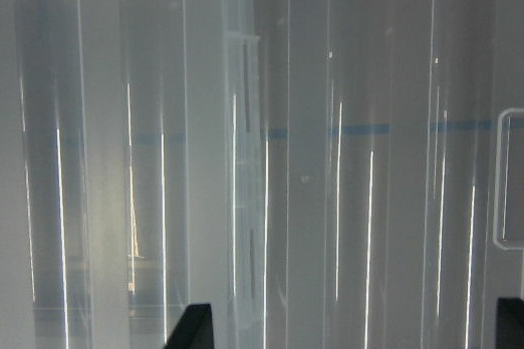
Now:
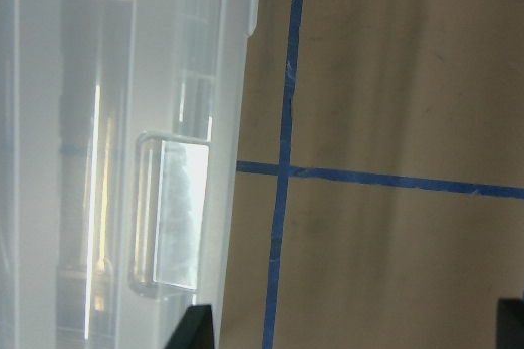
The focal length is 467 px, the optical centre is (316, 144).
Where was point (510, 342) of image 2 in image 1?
on the gripper
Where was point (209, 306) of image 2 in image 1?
on the gripper
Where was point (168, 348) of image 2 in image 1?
on the gripper
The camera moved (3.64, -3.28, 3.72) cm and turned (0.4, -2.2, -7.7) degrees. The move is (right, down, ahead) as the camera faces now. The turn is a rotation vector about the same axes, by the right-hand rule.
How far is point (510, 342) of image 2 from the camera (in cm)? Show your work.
Match in image 1: it moves with the camera, so can't triangulate
Depth ≈ 13.5 cm
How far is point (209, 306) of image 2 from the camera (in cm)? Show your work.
Match in image 1: it moves with the camera, so can't triangulate
Depth ≈ 14.4 cm
